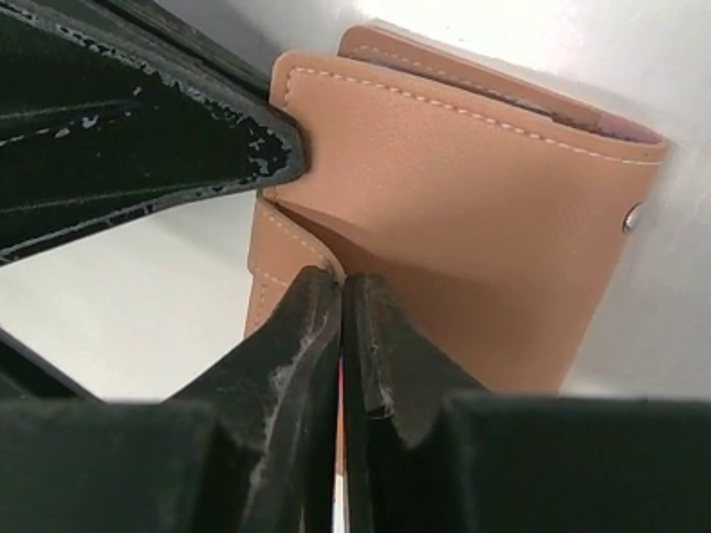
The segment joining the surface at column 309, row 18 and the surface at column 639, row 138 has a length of 79 mm.
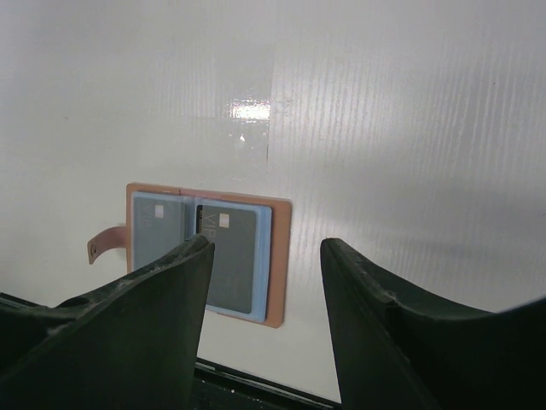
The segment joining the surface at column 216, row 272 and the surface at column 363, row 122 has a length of 167 mm.
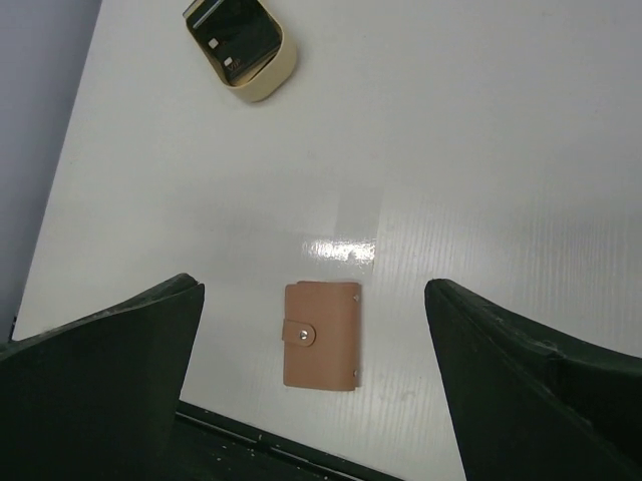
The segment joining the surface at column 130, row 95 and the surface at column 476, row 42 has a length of 514 mm.
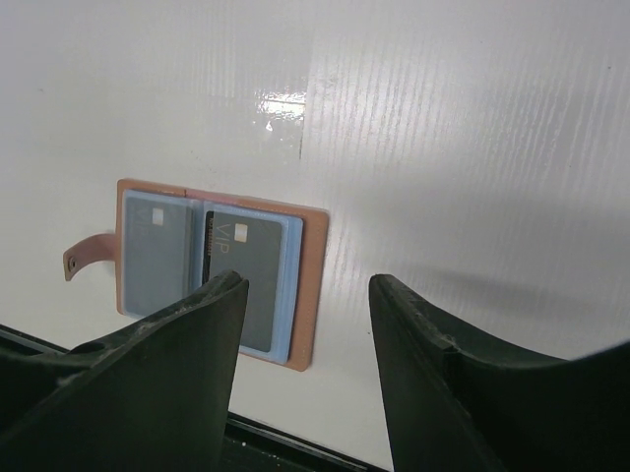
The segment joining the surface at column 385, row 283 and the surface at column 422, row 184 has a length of 102 mm.
